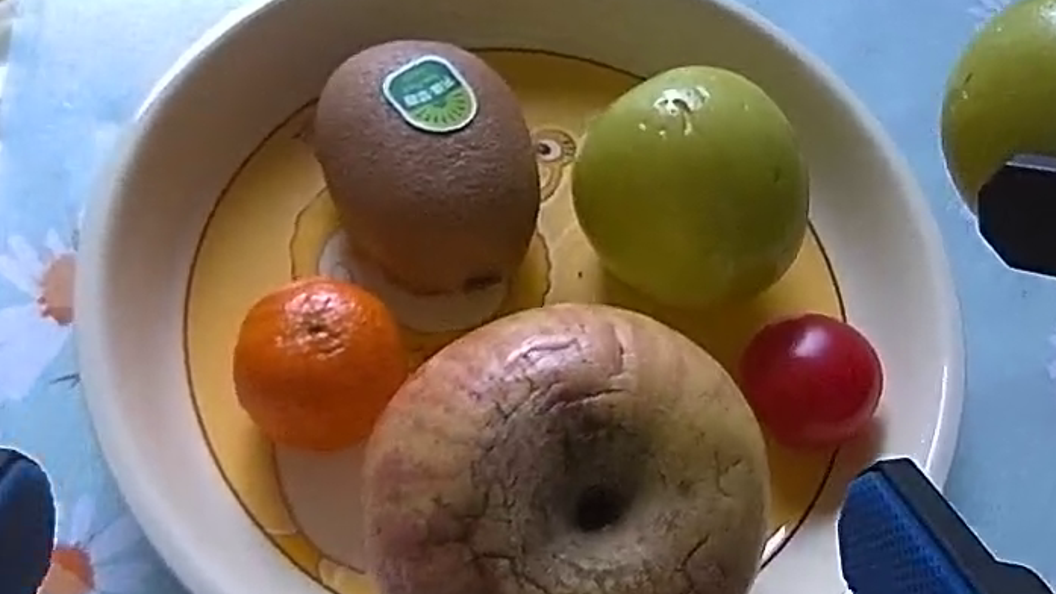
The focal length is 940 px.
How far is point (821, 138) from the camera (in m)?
0.23
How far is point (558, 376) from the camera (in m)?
0.14
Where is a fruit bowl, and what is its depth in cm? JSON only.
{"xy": [209, 212], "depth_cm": 22.4}
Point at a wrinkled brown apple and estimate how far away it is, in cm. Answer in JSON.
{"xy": [571, 472], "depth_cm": 14.0}
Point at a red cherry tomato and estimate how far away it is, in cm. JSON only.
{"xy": [806, 376], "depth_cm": 18.9}
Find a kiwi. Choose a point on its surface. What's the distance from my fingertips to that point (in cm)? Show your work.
Where the fingertips would meet: at (450, 436), depth: about 13.1 cm
Kiwi: at (437, 191), depth: about 20.0 cm
Forward = object depth - fingertip depth = 20.0 - 13.1 = 6.9 cm
Right of the fingertips: about -0.3 cm
Down from the fingertips: about -3.5 cm
Total distance = sqrt(forward^2 + right^2 + down^2) = sqrt(6.9^2 + (-0.3)^2 + (-3.5)^2) = 7.7 cm
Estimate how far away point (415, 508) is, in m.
0.14
